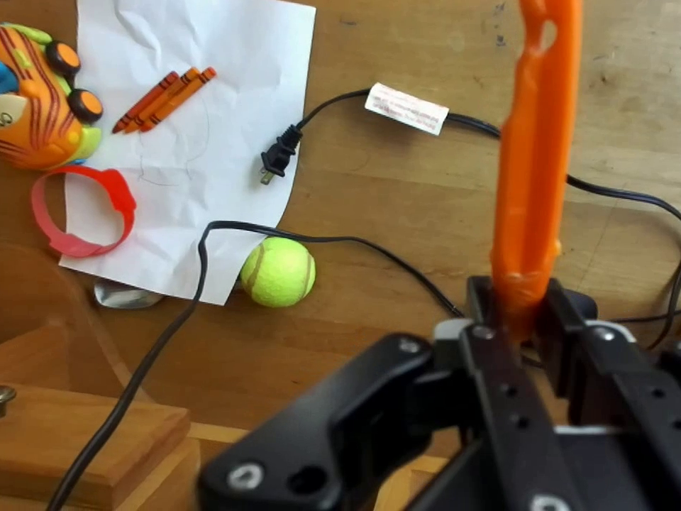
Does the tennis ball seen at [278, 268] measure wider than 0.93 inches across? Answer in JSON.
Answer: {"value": true}
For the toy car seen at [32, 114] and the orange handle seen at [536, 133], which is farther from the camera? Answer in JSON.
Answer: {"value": "toy car"}
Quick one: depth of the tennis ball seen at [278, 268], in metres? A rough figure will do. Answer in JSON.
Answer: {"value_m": 0.44}
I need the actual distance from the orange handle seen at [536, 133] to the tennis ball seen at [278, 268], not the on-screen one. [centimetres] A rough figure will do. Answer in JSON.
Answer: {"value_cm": 34}
